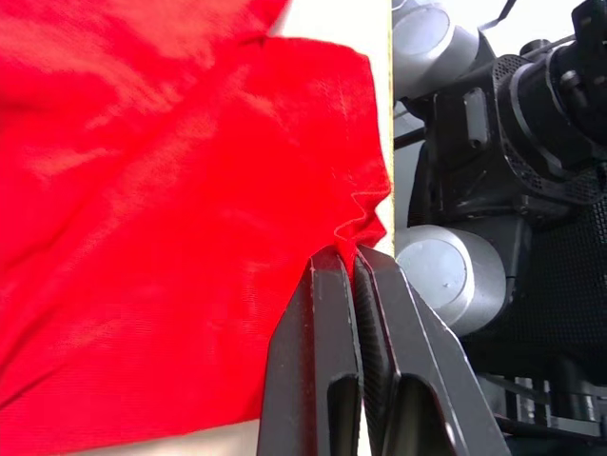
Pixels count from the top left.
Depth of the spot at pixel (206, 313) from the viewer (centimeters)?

11.2 centimeters

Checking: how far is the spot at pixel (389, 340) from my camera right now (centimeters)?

6.3 centimeters

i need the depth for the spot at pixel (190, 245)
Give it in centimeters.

11.7 centimeters

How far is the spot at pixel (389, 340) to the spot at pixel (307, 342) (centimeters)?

1.4 centimeters

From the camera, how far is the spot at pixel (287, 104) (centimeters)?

13.5 centimeters

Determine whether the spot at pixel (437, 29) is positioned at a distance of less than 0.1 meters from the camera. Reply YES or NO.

NO

